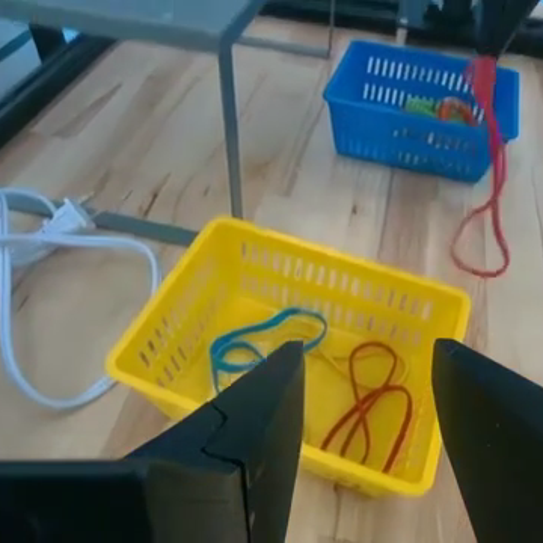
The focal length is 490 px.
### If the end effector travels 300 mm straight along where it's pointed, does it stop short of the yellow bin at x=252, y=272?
no

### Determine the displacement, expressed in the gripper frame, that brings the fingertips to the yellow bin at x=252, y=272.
The fingertips will meet the yellow bin at x=252, y=272 after a gripper-frame move of 58 mm left, 45 mm down and 186 mm forward.

